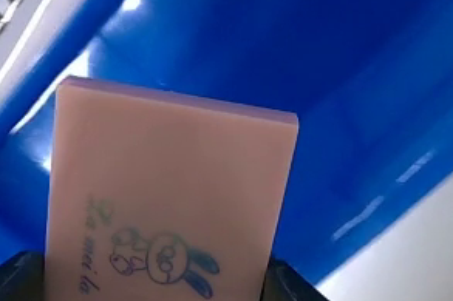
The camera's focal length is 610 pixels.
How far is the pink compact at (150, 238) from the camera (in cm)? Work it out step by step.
Physical span ~ 4.9 cm
Edges: (48, 221), (268, 259)
Span in pixels = sqrt((268 - 48)**2 + (259 - 221)**2) = 223 px
Distance from the camera = focal length * physical span / span in pixels = 610 * 4.9 / 223 = 13.4 cm
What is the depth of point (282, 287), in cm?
12.1
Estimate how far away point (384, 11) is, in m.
0.200
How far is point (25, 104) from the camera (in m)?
0.226
